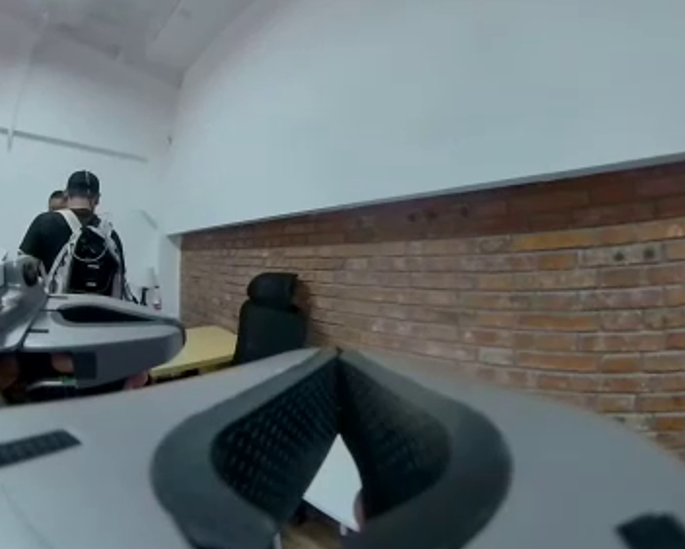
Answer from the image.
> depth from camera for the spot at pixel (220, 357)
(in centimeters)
It's roughly 141 centimeters from the lens.
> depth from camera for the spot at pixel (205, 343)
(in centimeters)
It's roughly 160 centimeters from the lens.
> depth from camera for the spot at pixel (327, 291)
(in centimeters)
It's roughly 131 centimeters from the lens.
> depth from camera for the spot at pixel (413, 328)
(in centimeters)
It's roughly 104 centimeters from the lens.
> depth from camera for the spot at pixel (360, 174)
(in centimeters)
It's roughly 98 centimeters from the lens.
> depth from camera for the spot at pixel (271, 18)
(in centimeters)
It's roughly 137 centimeters from the lens.
